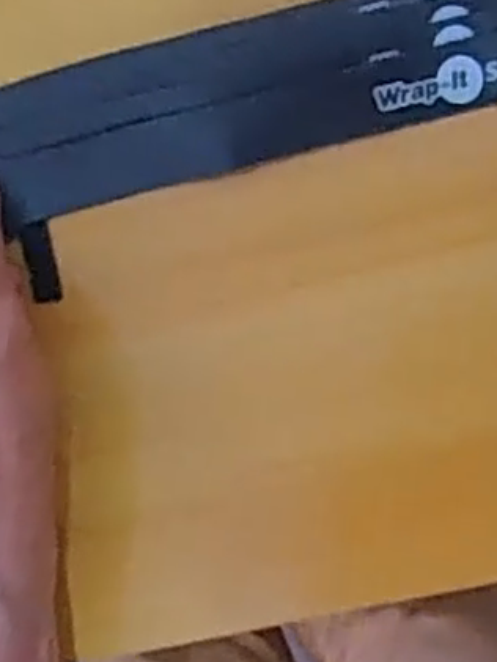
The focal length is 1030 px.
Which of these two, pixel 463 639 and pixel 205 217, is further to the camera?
pixel 463 639

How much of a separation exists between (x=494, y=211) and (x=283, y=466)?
98 millimetres

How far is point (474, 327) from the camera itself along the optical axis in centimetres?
30.5

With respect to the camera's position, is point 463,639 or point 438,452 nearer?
point 438,452

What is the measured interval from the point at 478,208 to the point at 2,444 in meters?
0.149

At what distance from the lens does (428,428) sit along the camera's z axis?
0.306 m

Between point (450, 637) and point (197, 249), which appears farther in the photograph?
point (450, 637)

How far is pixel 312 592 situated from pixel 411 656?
0.523 ft

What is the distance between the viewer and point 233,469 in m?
0.307

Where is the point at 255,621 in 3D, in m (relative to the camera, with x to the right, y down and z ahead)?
(0.002, 0.086, 0.304)

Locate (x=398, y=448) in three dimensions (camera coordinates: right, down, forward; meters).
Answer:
(0.045, 0.035, 0.306)

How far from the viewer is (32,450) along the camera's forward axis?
0.263m

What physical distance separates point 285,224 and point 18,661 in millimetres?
138

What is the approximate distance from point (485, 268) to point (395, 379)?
1.68 inches

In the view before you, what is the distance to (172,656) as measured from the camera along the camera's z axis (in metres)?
0.501

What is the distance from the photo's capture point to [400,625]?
448 millimetres

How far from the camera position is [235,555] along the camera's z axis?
1.003 feet

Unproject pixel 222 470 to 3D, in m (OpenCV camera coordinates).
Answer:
(-0.007, 0.042, 0.307)

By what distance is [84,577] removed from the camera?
1.009ft

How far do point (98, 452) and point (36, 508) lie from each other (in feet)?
0.148

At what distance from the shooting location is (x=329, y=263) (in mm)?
304
